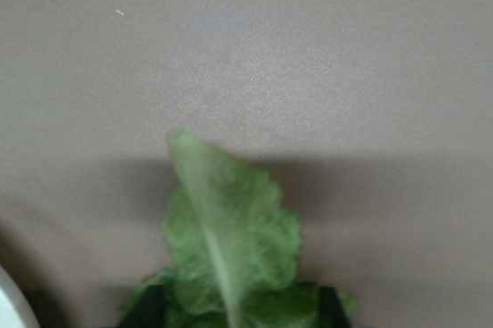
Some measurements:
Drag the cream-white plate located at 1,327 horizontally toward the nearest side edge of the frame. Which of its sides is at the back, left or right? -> right
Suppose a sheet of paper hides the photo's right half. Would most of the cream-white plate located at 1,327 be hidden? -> no
